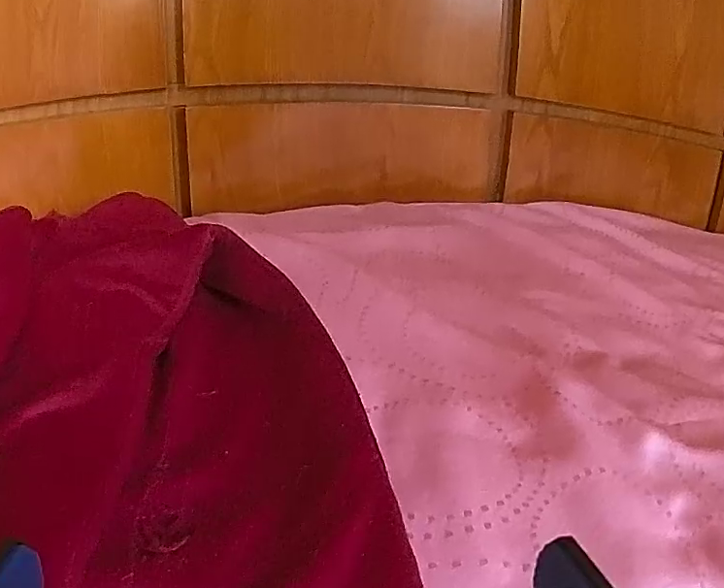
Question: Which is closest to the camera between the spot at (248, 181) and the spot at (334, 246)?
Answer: the spot at (334, 246)

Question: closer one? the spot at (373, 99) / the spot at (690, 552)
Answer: the spot at (690, 552)

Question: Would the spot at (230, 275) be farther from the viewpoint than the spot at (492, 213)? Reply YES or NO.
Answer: NO

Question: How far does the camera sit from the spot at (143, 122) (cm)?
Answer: 64.3 centimeters

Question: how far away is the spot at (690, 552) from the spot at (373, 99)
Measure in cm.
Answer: 57.5 centimeters

